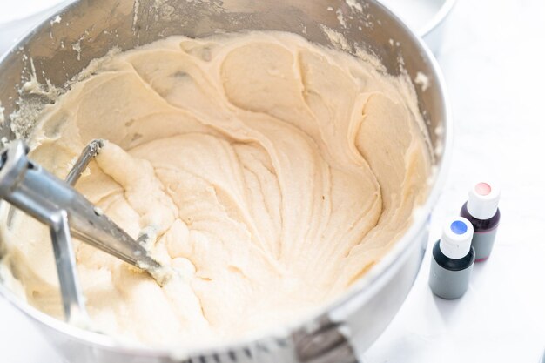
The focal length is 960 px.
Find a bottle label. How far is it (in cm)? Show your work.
Pixel: (483, 243)
Endpoints: (477, 260), (495, 227)
Size in the image = sqrt((495 - 477)^2 + (260 - 227)^2) = 38 px
Physical size ≈ 2.4 cm
Depth = focal length * physical size / size in the image = 960 * 2.4 / 38 = 60.6 cm
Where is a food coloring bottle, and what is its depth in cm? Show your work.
Pixel: (453, 259)
Endpoints: (445, 298), (460, 217)
Size in the image = sqrt((460 - 445)^2 + (298 - 217)^2) = 82 px
Physical size ≈ 5.0 cm
Depth = focal length * physical size / size in the image = 960 * 5.0 / 82 = 58.5 cm
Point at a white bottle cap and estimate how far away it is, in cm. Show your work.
Pixel: (456, 238)
Endpoints: (451, 258), (461, 217)
Size in the image = sqrt((461 - 451)^2 + (258 - 217)^2) = 42 px
Physical size ≈ 2.5 cm
Depth = focal length * physical size / size in the image = 960 * 2.5 / 42 = 57.1 cm
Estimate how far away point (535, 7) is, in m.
0.762
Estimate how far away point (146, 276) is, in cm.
58.8
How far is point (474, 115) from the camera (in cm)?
69.9
